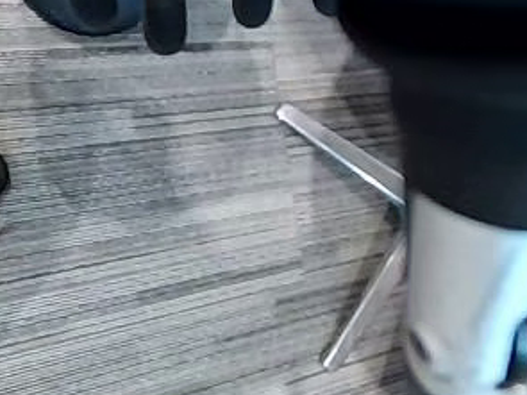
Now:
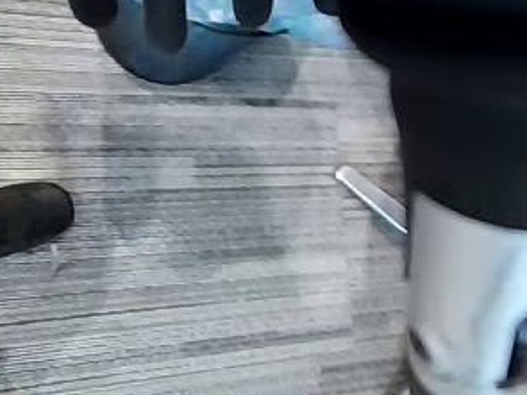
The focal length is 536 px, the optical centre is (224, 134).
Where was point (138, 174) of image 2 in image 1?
[74, 130]
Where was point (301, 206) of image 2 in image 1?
[244, 148]
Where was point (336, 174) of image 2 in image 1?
[277, 113]
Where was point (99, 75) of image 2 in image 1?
[21, 31]
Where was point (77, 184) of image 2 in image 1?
[10, 146]
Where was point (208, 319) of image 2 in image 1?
[160, 266]
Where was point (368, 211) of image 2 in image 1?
[311, 147]
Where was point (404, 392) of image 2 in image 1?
[356, 315]
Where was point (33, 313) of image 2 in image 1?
out of view
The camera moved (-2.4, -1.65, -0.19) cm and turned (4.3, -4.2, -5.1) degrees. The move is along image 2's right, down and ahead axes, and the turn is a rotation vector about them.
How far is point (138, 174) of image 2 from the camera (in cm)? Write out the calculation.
Same point in image 1: (74, 130)
Lens distortion: small
With the camera's turn undone = (74, 130) rotated by (-4.3, 4.2, 5.1) degrees = (115, 159)
Shift in x = 115 − 138 = -23 px
Pixels from centre = 115 − 224 = -109 px
Depth = (focal length × move right − pixels from centre × move ahead) ÷ shift = (536 × (-2.4) − (-109) × (-0.19)) ÷ (-23) = (-1286.4 − 20.71) ÷ (-23) = -1307.11 ÷ (-23) = 56.8 cm
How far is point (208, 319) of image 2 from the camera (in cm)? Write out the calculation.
Same point in image 1: (160, 266)
Lens distortion: small
With the camera's turn undone = (160, 266) rotated by (-4.3, 4.2, 5.1) degrees = (185, 304)
Shift in x = 185 − 208 = -23 px
Pixels from centre = 185 − 224 = -39 px
Depth = (focal length × move right − pixels from centre × move ahead) ÷ shift = (536 × (-2.4) − (-39) × (-0.19)) ÷ (-23) = (-1286.4 − 7.41) ÷ (-23) = -1293.81 ÷ (-23) = 56.3 cm
